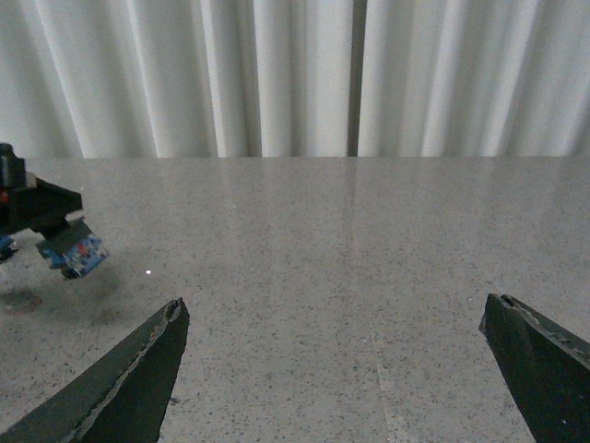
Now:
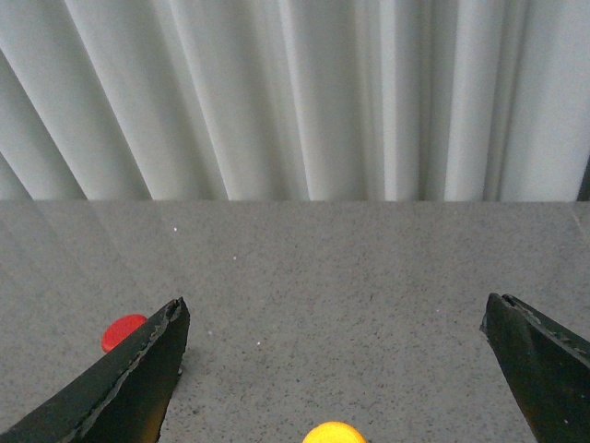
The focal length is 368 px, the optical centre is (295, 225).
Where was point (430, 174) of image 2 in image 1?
[250, 138]
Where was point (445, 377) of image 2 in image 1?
[226, 234]
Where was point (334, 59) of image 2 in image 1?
[170, 40]
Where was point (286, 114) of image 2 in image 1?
[134, 84]
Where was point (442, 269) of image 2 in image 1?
[244, 187]
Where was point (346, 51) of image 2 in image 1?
[180, 35]
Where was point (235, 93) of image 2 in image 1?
[87, 60]
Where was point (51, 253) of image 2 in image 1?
out of view
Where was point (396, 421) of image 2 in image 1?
[186, 254]
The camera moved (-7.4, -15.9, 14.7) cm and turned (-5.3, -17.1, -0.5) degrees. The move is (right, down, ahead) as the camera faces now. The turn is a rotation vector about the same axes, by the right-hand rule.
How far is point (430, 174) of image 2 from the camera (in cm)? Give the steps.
Same point in image 1: (250, 138)
Lens distortion: small
With the camera's turn undone = (250, 138) rotated by (5.3, 17.1, 0.5) degrees = (362, 100)
Shift in y = 100 - 174 = -74 px
Pixels from centre = 100 - 225 = -125 px
Depth = (focal length * move down - pixels from centre * move ahead) / shift = (368 * (-15.9) - (-125) * 14.7) / (-74) = (-5851.2 - (-1837.5)) / (-74) = -4013.7 / (-74) = 54.2 cm
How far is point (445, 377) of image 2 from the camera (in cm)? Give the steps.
Same point in image 1: (226, 234)
Lens distortion: small
With the camera's turn undone = (226, 234) rotated by (5.3, 17.1, 0.5) degrees = (337, 200)
Shift in y = 200 - 377 = -177 px
Pixels from centre = 200 - 225 = -25 px
Depth = (focal length * move down - pixels from centre * move ahead) / shift = (368 * (-15.9) - (-25) * 14.7) / (-177) = (-5851.2 - (-367.5)) / (-177) = -5483.7 / (-177) = 31.0 cm
